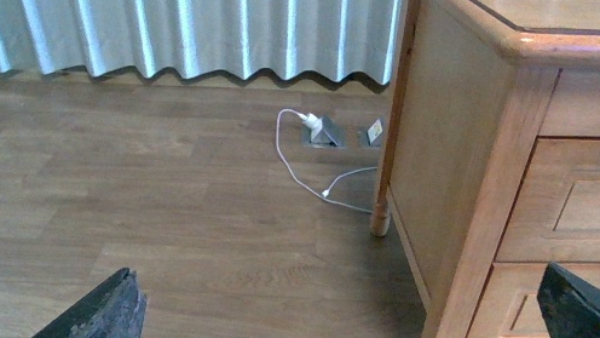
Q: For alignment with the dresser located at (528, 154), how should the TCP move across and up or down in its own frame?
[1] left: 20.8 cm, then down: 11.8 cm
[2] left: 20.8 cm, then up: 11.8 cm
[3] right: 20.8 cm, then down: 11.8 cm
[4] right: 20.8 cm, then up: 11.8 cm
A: 3
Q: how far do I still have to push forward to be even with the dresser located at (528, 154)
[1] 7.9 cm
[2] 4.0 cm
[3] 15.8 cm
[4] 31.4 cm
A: 4
